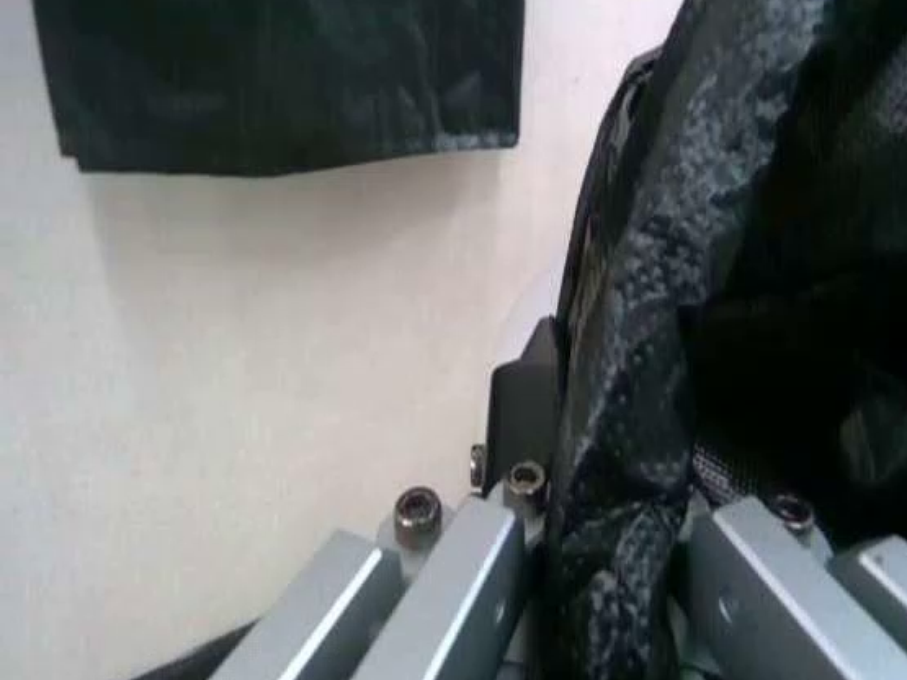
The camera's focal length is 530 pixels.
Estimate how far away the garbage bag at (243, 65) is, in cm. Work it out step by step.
Actual size ≈ 29.5 cm
Opposite edges: (44, 65), (520, 65)
Size in the image = 520 - 44 = 476 px
Distance = focal length * actual size / size in the image = 530 * 29.5 / 476 = 32.8 cm
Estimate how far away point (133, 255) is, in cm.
34.7
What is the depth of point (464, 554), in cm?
7.7
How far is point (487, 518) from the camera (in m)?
0.084
